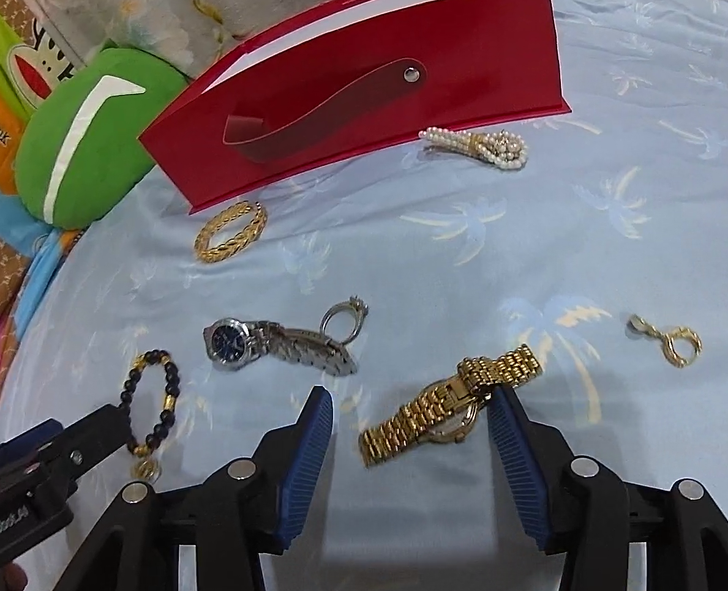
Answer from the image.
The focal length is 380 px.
[request] Could you tell me how far apart the gold watch seen at [447, 405] and point [567, 424] really are?
[reply] 41 mm
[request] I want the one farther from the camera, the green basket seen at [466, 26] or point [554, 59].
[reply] Not in view
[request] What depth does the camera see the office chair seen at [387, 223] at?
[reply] Can't see any office chair
